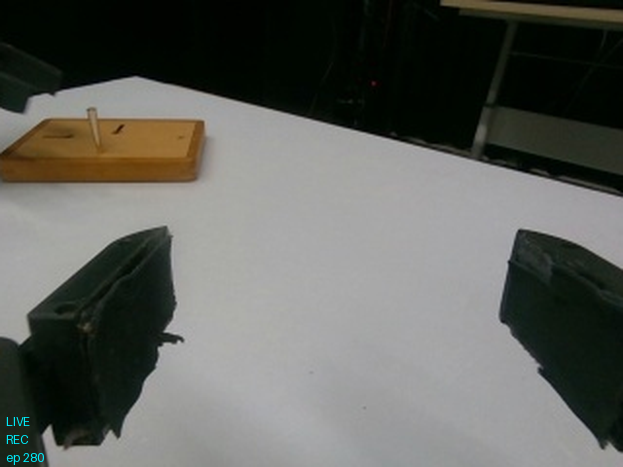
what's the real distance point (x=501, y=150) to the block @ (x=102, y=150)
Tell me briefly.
Best guess: 1.799 m.
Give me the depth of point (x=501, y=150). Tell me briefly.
Depth: 1.843 m.
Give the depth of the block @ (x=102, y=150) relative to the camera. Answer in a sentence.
The camera is 0.376 m from the block @ (x=102, y=150).
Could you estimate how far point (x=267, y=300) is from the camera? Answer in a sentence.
The camera is 0.258 m from point (x=267, y=300).
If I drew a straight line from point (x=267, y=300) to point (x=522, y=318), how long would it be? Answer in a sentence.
That's roughly 0.185 m.
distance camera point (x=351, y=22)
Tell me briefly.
1.817 m.
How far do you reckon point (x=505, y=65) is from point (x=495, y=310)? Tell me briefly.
Looks like 1.766 m.
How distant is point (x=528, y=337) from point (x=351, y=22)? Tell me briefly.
About 1.967 m apart.
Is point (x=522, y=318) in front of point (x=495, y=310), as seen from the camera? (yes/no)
yes
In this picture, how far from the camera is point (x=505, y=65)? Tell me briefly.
1.730 m or so.
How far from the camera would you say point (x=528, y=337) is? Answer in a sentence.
Its depth is about 0.088 m.
